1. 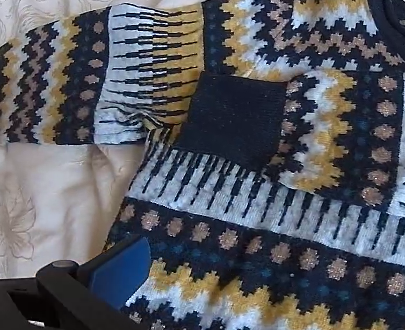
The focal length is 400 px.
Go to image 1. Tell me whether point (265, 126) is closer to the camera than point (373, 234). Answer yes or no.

no

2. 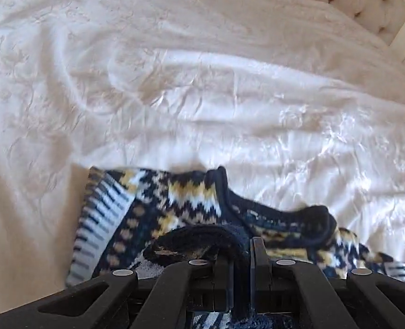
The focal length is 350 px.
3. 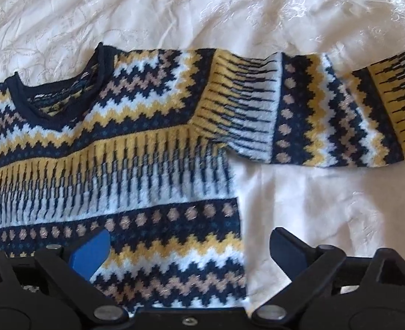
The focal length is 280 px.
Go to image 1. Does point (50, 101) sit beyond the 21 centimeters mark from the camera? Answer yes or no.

yes

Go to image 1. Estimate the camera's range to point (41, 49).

~33.8 centimeters

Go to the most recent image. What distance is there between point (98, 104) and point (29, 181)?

~12.4 centimeters

